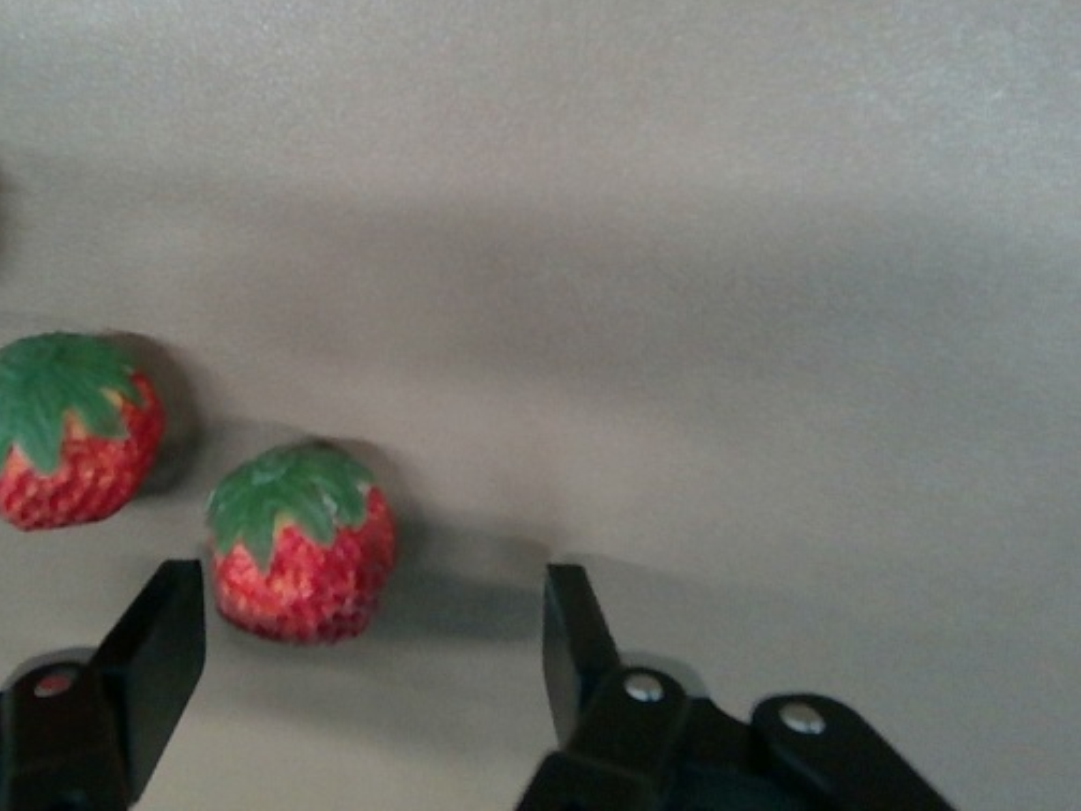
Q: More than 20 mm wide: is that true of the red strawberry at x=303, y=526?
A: Yep.
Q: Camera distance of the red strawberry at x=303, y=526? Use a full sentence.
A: Seen from the camera, the red strawberry at x=303, y=526 lies at a depth of 0.131 m.
